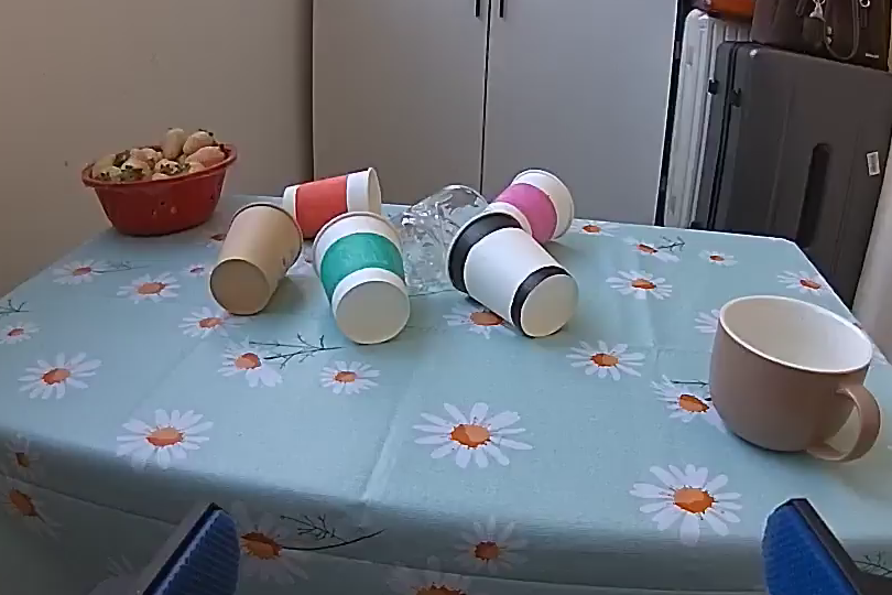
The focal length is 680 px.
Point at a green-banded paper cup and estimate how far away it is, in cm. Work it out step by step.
Location: (360, 268)
Endpoints: (323, 285), (403, 270)
Size in pixels = √((403 - 323)² + (285 - 270)²) = 81 px
Actual size ≈ 6.1 cm
Depth = focal length × actual size / size in pixels = 680 × 6.1 / 81 = 51.2 cm
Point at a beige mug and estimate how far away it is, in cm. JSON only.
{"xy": [813, 372], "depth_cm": 34.0}
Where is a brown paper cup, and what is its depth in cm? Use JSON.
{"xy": [262, 244], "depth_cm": 51.8}
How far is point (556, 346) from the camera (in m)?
0.496
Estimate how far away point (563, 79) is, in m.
1.743
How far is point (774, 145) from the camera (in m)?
1.269
